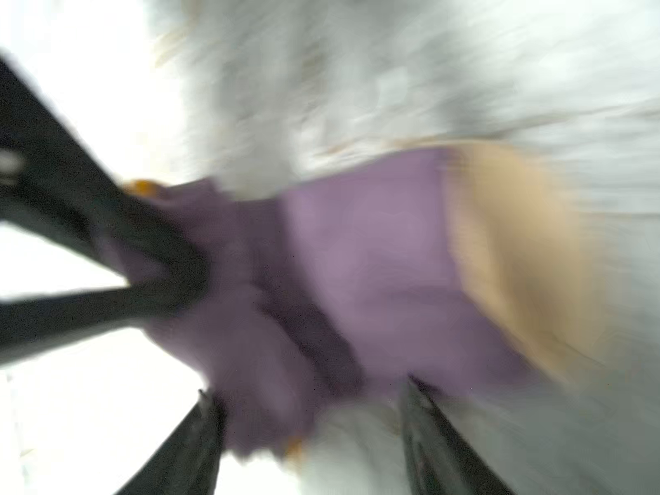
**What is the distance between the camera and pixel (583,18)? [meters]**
Approx. 0.122 m.

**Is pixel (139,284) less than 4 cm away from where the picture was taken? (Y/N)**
N.

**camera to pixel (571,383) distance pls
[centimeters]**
Approx. 11.2 cm.

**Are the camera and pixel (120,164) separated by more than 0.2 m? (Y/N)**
N.

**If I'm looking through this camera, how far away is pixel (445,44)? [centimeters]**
Approx. 12.8 cm.

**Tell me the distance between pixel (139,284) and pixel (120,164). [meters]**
Approx. 0.096 m.

